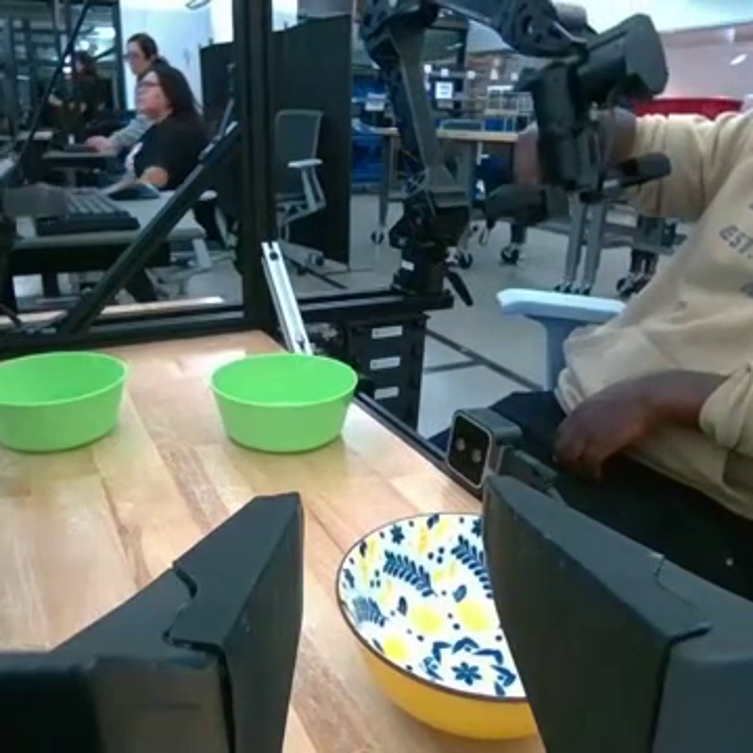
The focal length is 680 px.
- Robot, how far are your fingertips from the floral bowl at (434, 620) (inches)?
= 10
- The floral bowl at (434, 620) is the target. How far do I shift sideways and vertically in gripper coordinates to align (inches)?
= right by 2, down by 7
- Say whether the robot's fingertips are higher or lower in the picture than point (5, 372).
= lower
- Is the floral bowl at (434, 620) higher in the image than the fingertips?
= no
